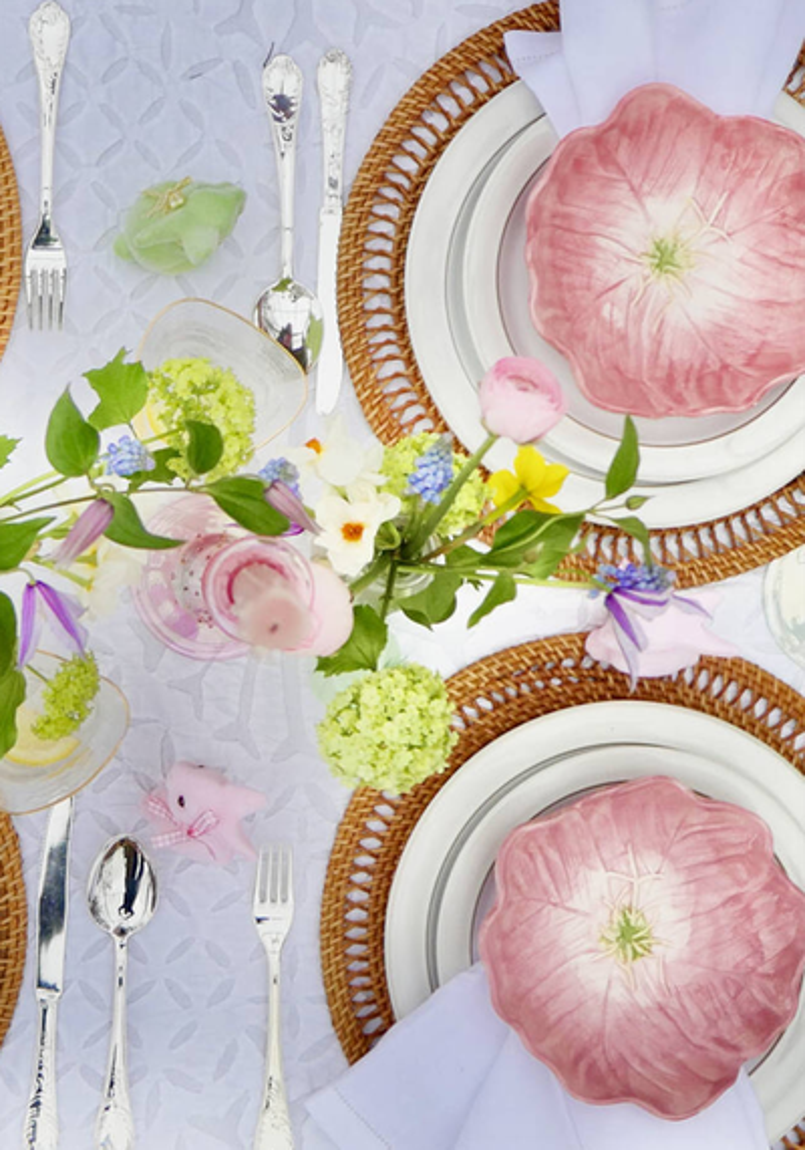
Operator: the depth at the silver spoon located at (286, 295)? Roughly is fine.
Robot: 112 centimeters
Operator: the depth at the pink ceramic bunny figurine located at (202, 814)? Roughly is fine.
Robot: 112 centimeters
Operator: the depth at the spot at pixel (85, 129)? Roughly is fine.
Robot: 112 centimeters
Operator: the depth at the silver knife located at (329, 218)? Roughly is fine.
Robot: 112 centimeters
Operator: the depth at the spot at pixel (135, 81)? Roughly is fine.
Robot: 113 centimeters
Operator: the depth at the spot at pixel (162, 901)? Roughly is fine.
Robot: 114 centimeters
